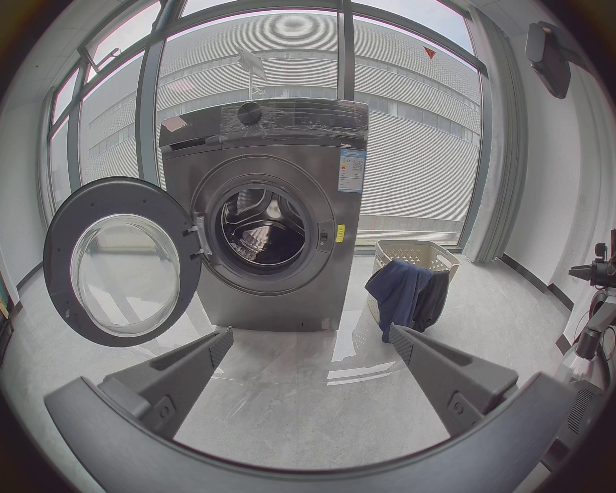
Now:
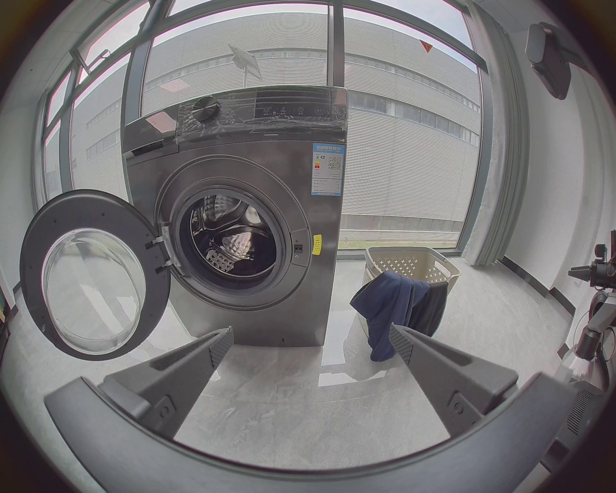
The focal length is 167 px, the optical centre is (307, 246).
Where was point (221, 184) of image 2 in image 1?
[260, 180]
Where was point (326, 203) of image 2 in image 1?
[349, 199]
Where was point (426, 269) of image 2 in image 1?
[429, 261]
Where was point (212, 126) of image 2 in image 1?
[256, 129]
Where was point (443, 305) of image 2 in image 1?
[446, 291]
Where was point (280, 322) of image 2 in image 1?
[301, 306]
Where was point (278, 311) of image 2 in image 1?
[301, 295]
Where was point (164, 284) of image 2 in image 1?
[196, 270]
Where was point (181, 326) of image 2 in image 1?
[204, 314]
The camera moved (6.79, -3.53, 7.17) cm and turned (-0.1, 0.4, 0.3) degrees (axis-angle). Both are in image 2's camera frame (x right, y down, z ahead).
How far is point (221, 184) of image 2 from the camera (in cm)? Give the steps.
Same point in image 1: (260, 180)
Lens distortion: too large to triangulate
Depth by eye ~ 34.4 cm
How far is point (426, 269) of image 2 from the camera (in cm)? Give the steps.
Same point in image 1: (429, 261)
Lens distortion: too large to triangulate
Depth by eye ~ 72.0 cm
